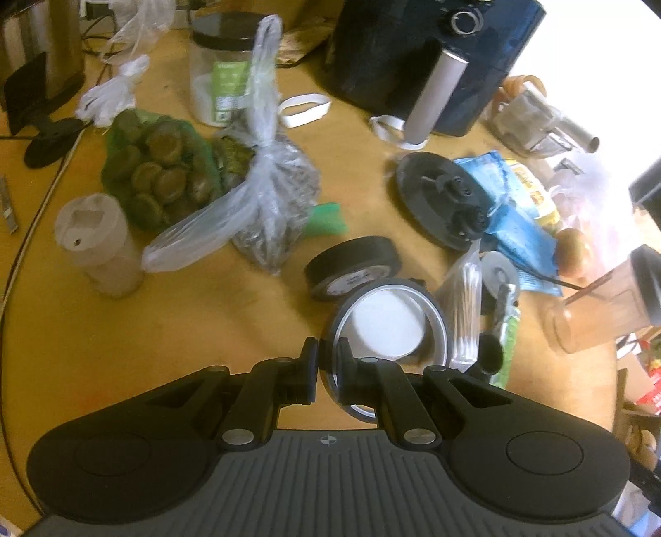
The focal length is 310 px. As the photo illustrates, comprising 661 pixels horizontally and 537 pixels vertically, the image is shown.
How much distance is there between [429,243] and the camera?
0.249m

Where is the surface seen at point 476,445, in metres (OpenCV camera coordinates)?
(0.033, 0.034, 0.055)

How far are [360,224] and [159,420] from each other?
0.205 metres

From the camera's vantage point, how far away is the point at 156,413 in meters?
0.065

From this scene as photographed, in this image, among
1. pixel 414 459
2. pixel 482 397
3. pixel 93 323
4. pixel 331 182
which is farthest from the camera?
pixel 331 182

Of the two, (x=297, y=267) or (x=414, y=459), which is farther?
(x=297, y=267)

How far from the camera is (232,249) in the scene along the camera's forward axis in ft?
0.637

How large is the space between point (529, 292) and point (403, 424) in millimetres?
288

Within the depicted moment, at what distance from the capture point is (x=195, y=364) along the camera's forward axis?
15.8 centimetres

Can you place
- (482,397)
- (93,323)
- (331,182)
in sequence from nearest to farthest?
1. (482,397)
2. (93,323)
3. (331,182)

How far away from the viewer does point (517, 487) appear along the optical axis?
0.040 meters

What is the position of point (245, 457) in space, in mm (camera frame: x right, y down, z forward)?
(-19, 35, 55)

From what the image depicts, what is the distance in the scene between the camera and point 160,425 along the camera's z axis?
0.061m

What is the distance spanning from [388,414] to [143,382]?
146 mm

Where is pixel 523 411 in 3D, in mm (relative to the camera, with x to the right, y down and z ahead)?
(53, 31, 64)

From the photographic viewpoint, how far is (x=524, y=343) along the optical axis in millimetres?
241

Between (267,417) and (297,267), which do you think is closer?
(267,417)

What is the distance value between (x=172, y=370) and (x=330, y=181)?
19.5 cm

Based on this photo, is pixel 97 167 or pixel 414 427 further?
pixel 97 167

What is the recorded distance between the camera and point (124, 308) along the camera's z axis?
15.5 centimetres

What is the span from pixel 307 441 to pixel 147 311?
0.494 feet

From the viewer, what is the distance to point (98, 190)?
181 mm

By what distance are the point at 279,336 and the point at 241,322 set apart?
26 millimetres
